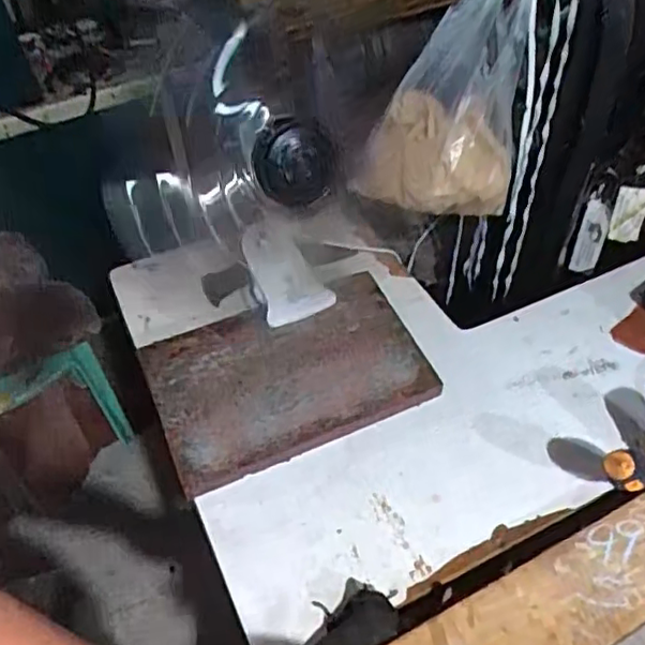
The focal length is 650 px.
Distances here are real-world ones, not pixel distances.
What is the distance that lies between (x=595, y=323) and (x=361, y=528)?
0.377m

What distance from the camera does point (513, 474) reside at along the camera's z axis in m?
0.632

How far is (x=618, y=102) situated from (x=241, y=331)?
0.510 meters

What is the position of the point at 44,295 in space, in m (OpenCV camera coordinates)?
(-0.546, -0.053, 1.288)

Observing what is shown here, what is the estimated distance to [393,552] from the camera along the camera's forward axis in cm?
58.5

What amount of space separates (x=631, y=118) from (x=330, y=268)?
0.399 metres

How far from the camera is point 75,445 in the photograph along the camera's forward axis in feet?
5.113

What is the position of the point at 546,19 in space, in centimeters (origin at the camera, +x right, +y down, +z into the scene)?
(23.2, -31.3, 67.5)

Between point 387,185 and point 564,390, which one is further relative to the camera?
point 387,185

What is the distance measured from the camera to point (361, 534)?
1.968 feet

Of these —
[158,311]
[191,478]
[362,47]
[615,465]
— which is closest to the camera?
[615,465]

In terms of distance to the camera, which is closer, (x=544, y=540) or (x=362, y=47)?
(x=544, y=540)

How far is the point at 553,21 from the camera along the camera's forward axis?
26.63 inches

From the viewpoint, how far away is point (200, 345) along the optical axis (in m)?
0.716

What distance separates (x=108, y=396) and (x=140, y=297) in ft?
2.223

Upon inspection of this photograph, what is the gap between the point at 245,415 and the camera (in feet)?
2.189

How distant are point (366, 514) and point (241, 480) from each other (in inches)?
4.92

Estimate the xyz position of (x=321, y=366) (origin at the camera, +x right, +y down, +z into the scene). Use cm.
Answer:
(-0.1, 4.8, 70.0)

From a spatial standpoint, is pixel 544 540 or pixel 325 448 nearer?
pixel 544 540

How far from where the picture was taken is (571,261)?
93.1cm

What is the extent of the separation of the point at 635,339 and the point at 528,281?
0.255 metres

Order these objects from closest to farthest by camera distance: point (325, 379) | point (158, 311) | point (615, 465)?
1. point (615, 465)
2. point (325, 379)
3. point (158, 311)

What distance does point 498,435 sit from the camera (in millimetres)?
662
